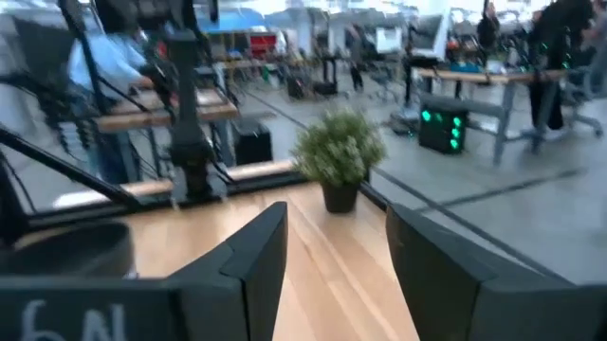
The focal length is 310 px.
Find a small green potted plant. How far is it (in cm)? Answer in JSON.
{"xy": [340, 148], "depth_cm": 56.5}
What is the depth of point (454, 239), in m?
0.076
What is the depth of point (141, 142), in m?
2.136
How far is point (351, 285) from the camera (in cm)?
45.4
